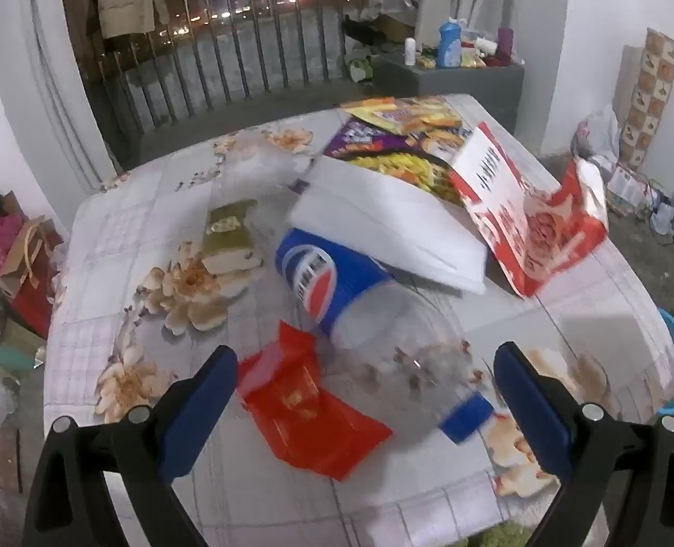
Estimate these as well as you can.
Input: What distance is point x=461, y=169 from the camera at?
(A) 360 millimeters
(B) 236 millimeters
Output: (B) 236 millimeters
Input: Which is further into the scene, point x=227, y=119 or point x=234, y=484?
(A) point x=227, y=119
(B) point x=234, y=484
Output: (A) point x=227, y=119
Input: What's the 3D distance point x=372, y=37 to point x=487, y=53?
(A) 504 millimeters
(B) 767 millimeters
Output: (B) 767 millimeters
